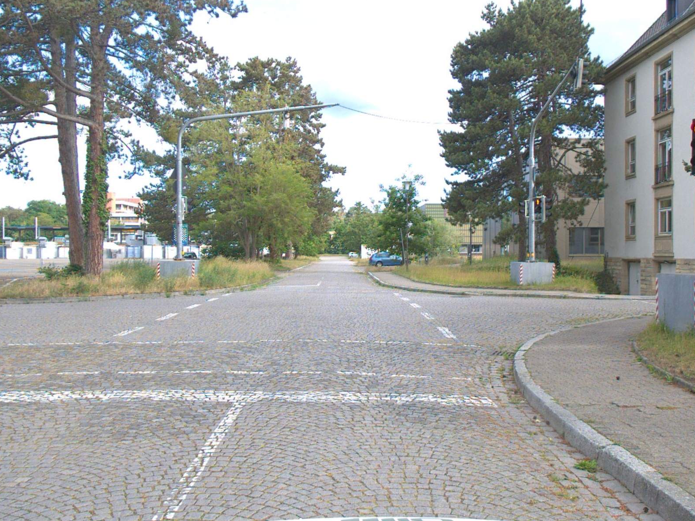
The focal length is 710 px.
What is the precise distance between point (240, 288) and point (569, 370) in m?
21.4

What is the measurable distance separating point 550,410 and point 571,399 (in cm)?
33

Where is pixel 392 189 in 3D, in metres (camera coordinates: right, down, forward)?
(3.53, -5.32, 55.43)

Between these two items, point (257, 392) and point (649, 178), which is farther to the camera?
point (649, 178)

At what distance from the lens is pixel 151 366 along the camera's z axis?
9.50 meters

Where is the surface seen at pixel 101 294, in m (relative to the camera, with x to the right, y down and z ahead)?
(-8.08, 1.06, 23.42)

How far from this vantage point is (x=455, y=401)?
7.58 m

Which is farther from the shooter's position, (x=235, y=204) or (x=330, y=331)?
(x=235, y=204)

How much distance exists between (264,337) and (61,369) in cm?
395

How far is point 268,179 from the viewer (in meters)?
58.0

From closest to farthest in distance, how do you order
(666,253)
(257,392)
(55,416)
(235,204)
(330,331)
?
(55,416) < (257,392) < (330,331) < (666,253) < (235,204)

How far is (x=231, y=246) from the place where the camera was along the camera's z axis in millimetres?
60499

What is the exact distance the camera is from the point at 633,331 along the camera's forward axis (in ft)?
42.5

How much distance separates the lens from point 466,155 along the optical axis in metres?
43.3

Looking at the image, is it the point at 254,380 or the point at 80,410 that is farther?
the point at 254,380

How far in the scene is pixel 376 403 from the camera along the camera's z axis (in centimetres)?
743

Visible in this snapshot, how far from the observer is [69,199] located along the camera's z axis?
1107 inches

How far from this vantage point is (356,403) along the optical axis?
7455 millimetres

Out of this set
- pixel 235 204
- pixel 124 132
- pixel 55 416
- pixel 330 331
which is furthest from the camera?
pixel 235 204

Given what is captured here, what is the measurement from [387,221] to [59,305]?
112 feet

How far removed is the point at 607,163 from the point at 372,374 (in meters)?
39.9

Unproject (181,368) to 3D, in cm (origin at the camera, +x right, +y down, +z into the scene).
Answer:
(-218, 136, 934)

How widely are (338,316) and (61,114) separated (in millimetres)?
17168
